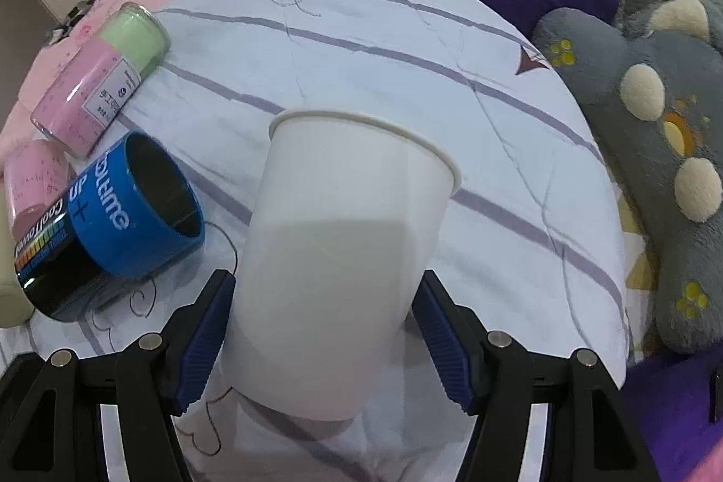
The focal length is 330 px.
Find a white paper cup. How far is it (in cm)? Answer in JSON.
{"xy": [344, 254], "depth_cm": 8.4}
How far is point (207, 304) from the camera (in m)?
0.091
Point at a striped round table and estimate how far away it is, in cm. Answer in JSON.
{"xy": [515, 158], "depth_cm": 14.1}
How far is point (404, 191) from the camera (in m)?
0.086
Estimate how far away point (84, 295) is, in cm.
12.9
